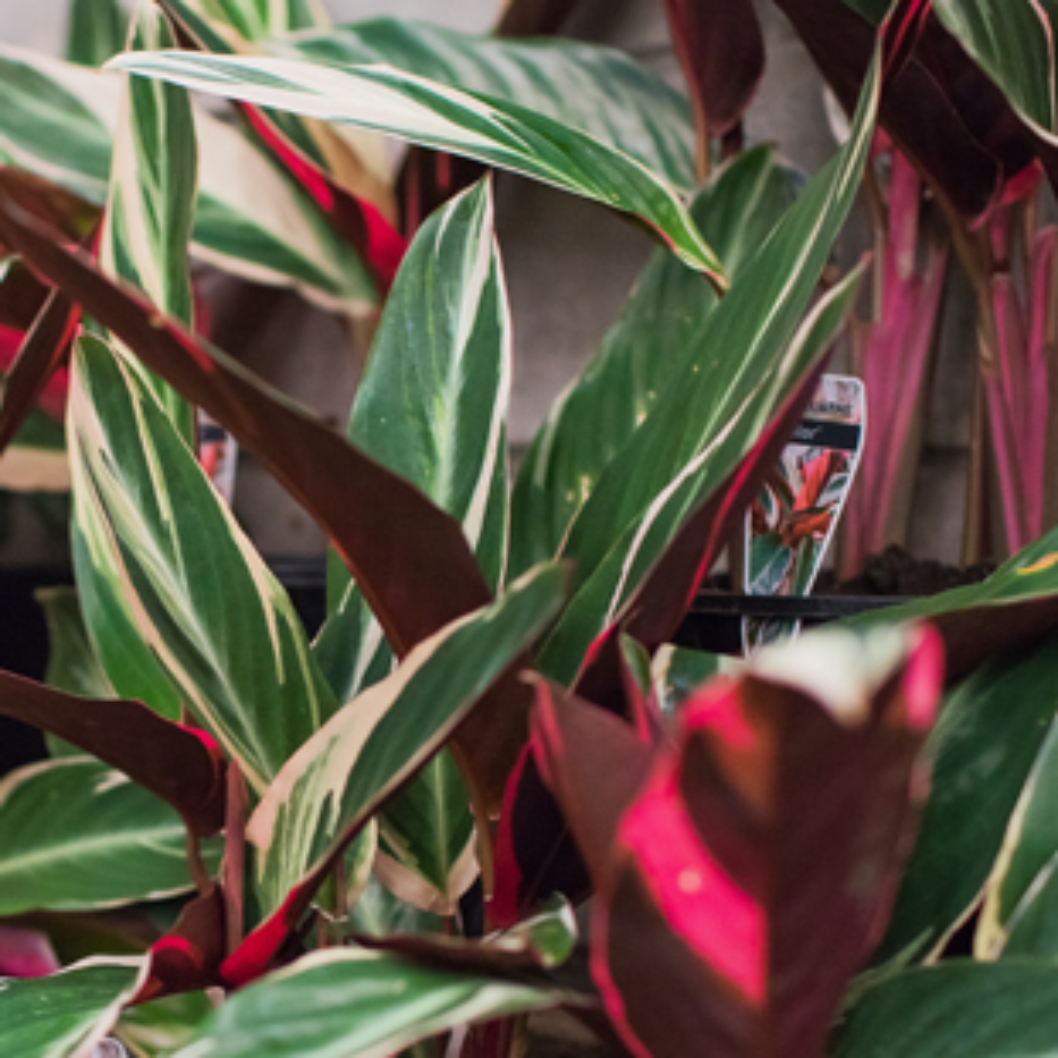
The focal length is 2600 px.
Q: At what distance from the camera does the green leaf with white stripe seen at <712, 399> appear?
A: 90.3 cm
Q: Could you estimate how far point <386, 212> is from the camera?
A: 126.9 cm
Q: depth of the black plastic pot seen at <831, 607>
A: 97.4 cm
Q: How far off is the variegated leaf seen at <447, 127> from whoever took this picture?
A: 90.8 cm
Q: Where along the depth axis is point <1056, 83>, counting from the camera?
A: 97.3 cm
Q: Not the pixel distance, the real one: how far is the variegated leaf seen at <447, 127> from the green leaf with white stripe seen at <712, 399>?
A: 13.3 cm
